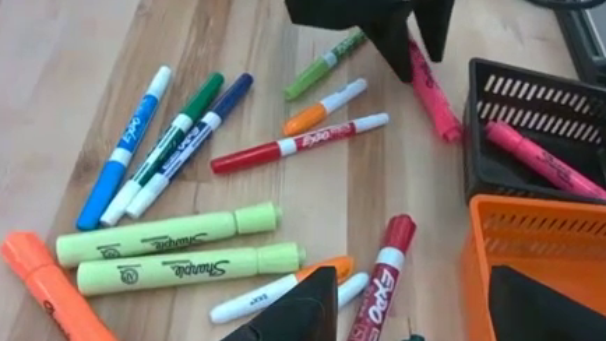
Where the black bin at 596,125 is the reference, is the pink marker at 503,136 right or left of it in the photo?
Answer: Left
Which side of the image would the black bin at 596,125 move toward on its way to the red marker at 261,154, the left or the right?
Answer: Left
gripper goes 100 millimeters forward, fingertips short of the pink marker at 503,136? Reply YES or NO.
Answer: YES
